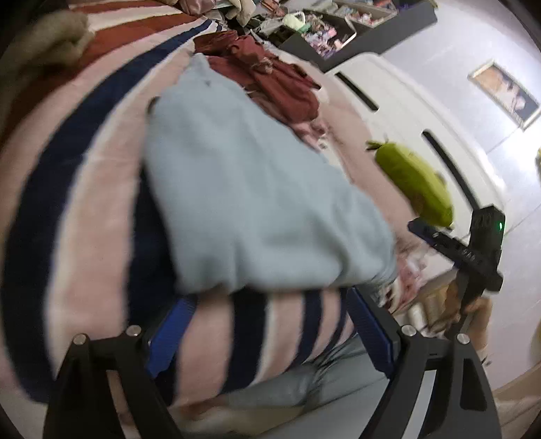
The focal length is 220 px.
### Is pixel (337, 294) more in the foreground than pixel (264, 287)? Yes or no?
No

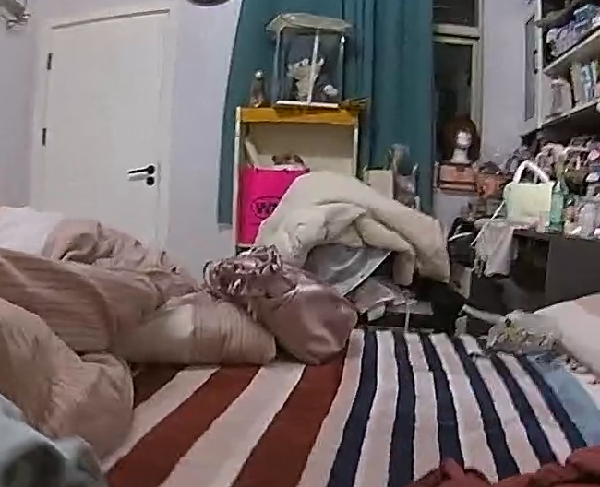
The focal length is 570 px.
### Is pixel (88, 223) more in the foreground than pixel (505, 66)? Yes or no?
Yes

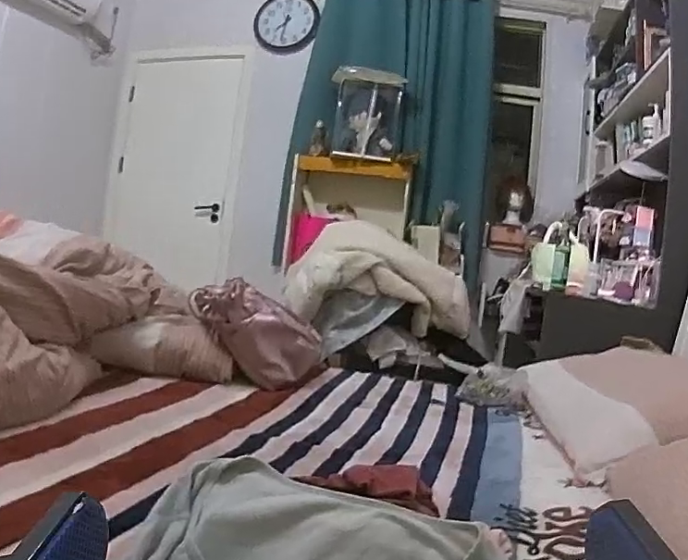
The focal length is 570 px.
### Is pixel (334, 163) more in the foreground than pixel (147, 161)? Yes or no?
Yes

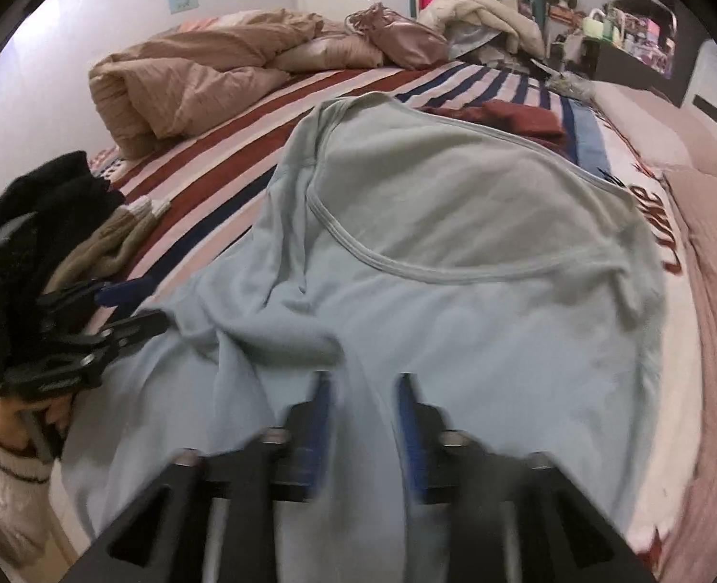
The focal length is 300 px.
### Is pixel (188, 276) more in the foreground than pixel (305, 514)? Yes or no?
No

